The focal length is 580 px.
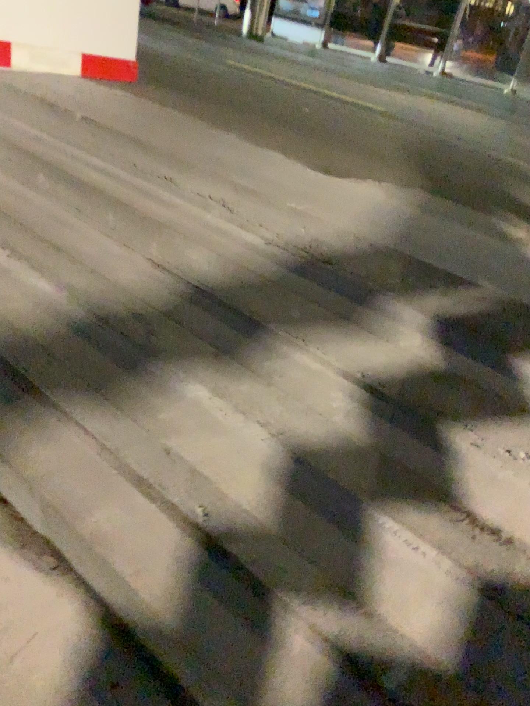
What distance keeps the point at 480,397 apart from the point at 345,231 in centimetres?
79

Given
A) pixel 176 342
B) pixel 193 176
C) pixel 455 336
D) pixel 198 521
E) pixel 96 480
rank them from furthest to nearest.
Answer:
pixel 193 176 → pixel 176 342 → pixel 455 336 → pixel 96 480 → pixel 198 521

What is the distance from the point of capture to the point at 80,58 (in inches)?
154

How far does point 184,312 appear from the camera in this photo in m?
2.01

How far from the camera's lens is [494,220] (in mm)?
2775

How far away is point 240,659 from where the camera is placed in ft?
4.27

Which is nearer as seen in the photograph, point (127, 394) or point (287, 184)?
point (127, 394)

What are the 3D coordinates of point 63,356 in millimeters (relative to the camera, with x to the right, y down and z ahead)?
(-691, 36, 2000)

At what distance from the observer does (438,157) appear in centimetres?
461

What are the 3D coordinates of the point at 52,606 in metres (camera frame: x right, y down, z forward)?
(-0.55, 0.67, 1.50)

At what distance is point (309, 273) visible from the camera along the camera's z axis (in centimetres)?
210

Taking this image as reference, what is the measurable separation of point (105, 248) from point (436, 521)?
159 centimetres

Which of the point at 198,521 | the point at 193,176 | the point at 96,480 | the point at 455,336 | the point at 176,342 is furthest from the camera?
the point at 193,176

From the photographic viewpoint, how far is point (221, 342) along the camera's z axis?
1873 mm

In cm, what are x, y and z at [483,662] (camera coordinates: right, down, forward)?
(47, 68, 124)

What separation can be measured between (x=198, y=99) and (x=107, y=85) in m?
0.80

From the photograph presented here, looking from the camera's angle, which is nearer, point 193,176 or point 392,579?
point 392,579

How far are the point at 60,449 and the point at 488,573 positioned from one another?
124 cm

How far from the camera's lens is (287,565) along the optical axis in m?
1.43

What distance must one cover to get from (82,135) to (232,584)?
7.61ft

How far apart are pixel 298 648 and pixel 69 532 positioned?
2.20ft

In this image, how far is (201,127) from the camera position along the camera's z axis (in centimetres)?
328
